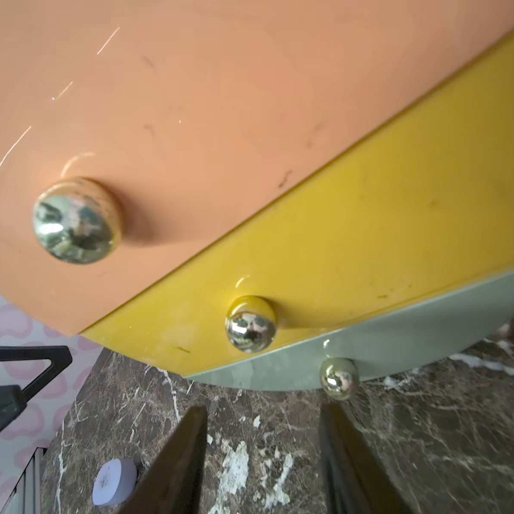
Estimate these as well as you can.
### Work out where to send the fingers, relative to themselves, to reach the peach drawer at <162, 112>.
0.8 inches left, then 3.4 inches up, then 0.0 inches back.

### What's the camera's distance to the yellow drawer at <407, 231>?
Approximately 2.6 inches.

### Work out how much the end effector should move sideways and vertically to point at the yellow drawer at <407, 231>.
1.3 inches right, then 2.5 inches up.

